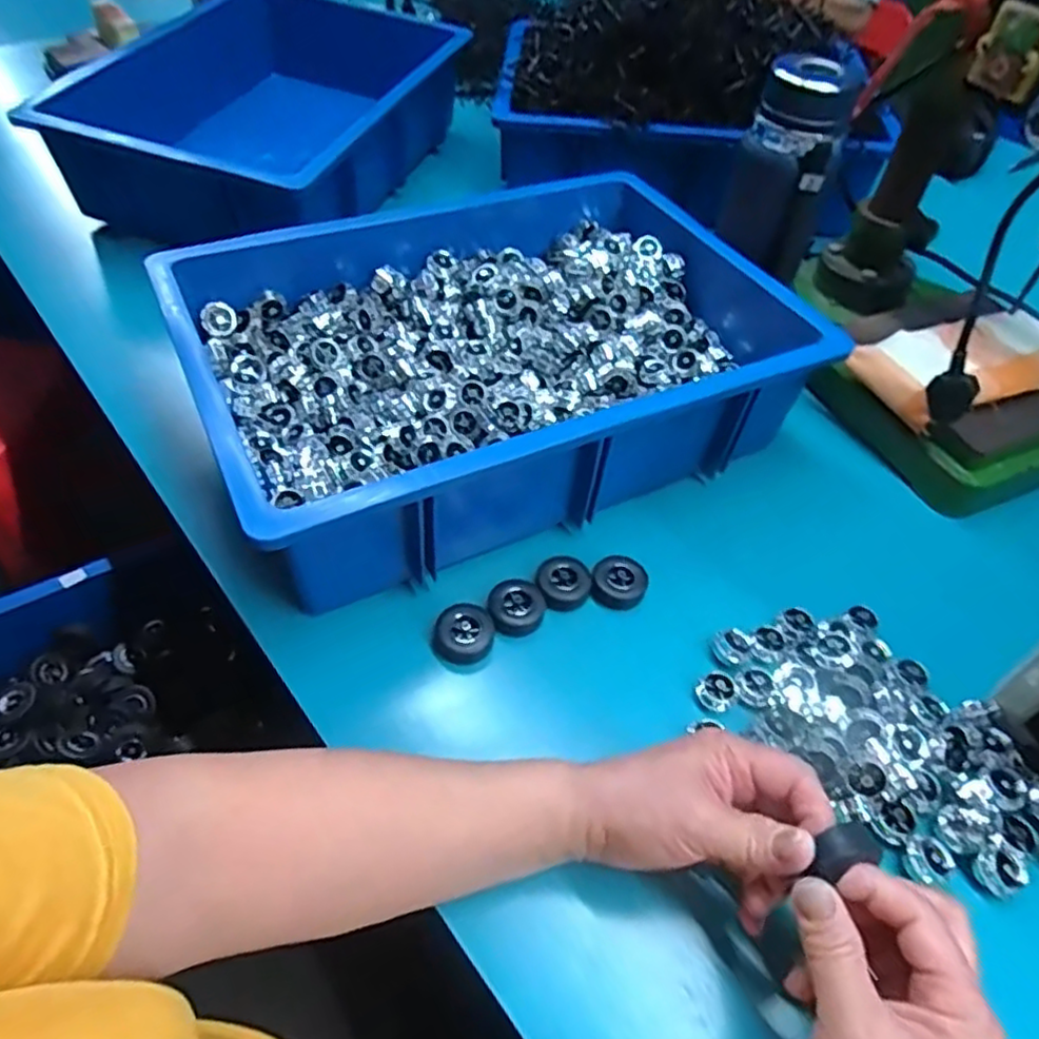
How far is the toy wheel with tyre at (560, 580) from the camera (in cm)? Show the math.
Endpoints: (535, 581), (591, 581)
Physical size ~ 3.9 cm
Size in pixels = 591 - 535 = 56 px
Focal length ~ 700 px
Depth = focal length * physical size / size in pixels = 700 * 3.9 / 56 = 48.8 cm
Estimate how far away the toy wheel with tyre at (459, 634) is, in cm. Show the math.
Endpoints: (431, 634), (495, 634)
Physical size ~ 4.0 cm
Size in pixels = 495 - 431 = 64 px
Depth = focal length * physical size / size in pixels = 700 * 4.0 / 64 = 43.8 cm
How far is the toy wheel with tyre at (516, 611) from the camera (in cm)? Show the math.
Endpoints: (486, 606), (546, 606)
Physical size ~ 4.0 cm
Size in pixels = 546 - 486 = 60 px
Depth = focal length * physical size / size in pixels = 700 * 4.0 / 60 = 46.7 cm
